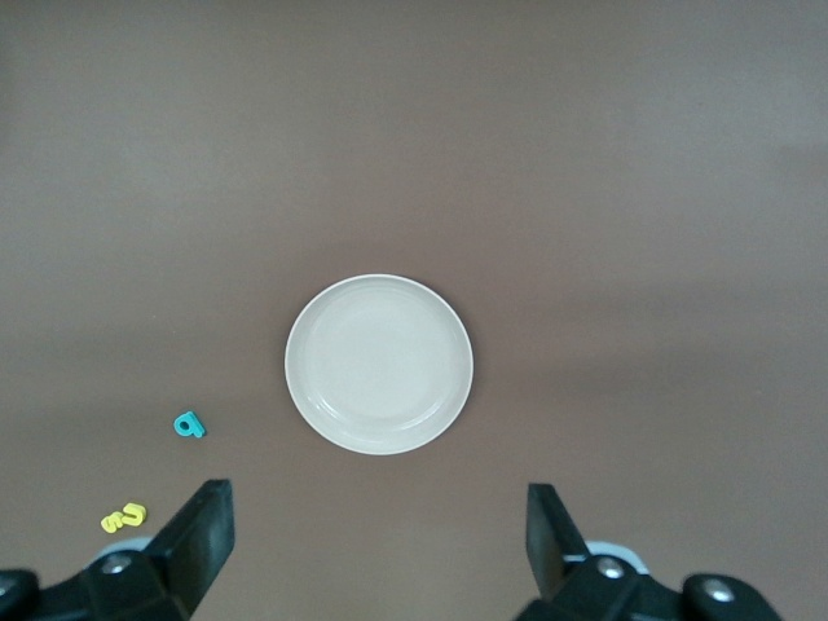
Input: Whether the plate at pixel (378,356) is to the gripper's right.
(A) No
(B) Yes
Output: (A) No
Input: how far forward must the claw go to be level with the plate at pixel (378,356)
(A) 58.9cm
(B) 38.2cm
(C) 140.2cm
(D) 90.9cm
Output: (B) 38.2cm
